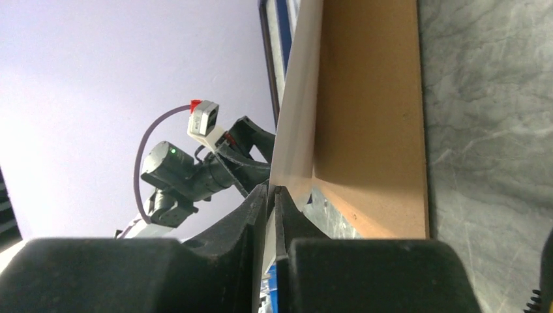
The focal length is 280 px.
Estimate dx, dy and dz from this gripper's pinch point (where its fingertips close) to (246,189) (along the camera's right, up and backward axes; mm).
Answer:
(-44, -31, -259)

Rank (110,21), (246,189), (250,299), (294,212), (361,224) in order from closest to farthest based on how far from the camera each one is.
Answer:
(250,299) → (294,212) → (361,224) → (246,189) → (110,21)

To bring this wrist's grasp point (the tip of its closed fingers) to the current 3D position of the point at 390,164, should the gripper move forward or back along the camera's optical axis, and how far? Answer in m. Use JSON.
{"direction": "forward", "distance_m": 0.035}

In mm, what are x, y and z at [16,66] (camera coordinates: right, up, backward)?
(-731, 244, -773)

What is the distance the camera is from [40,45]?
772mm

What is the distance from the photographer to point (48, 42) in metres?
0.77

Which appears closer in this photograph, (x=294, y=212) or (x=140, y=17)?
(x=294, y=212)

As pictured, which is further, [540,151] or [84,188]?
[84,188]

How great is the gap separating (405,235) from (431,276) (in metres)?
0.16

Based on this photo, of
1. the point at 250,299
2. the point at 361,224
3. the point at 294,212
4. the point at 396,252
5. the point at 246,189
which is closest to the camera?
the point at 396,252

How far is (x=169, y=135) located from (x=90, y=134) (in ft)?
0.75

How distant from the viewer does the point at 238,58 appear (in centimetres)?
84.9

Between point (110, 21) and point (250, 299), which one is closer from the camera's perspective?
point (250, 299)

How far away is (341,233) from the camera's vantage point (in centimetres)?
35.0

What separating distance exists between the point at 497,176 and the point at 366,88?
11.3 cm

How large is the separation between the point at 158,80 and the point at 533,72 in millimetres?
893

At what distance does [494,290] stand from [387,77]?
119mm

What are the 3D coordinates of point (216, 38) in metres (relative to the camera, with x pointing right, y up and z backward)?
(-0.191, 0.343, -0.831)

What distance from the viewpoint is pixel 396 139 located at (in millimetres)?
171

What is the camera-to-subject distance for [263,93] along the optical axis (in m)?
0.88

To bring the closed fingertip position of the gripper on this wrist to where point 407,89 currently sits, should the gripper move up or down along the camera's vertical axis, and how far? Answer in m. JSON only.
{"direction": "up", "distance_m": 0.054}

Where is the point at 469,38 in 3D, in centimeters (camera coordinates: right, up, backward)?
(7.4, 4.6, -11.0)

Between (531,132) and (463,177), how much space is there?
1.50 inches

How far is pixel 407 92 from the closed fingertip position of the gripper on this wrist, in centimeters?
9.0

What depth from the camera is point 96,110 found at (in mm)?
830

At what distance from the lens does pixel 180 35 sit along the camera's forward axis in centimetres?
81.8

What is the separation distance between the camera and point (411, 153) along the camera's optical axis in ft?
0.51
